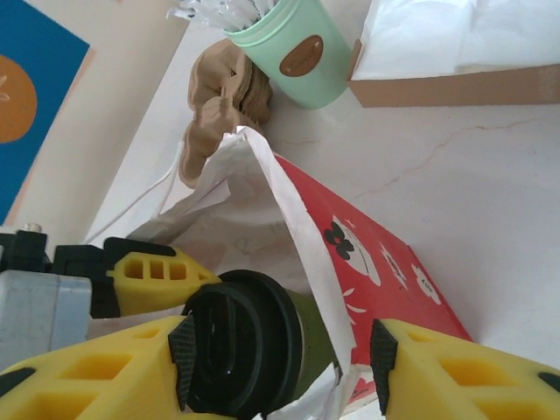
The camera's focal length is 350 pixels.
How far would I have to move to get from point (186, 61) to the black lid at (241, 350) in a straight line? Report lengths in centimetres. Taking depth into account, point (186, 61) and the black lid at (241, 350) are 68.9 centimetres apart.
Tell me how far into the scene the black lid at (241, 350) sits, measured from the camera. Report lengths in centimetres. The distance between the lens and the black lid at (241, 350) is 17.6 centimetres.
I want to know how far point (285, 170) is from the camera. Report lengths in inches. The estimated depth of point (285, 170) from the camera is 6.0 inches.
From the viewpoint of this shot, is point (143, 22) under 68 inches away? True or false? true
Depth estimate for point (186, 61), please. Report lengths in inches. From where the picture was taken, point (186, 61) is about 28.4 inches away.
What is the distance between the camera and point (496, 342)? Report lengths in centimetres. From the lens, point (496, 342) is about 28.5 centimetres away.
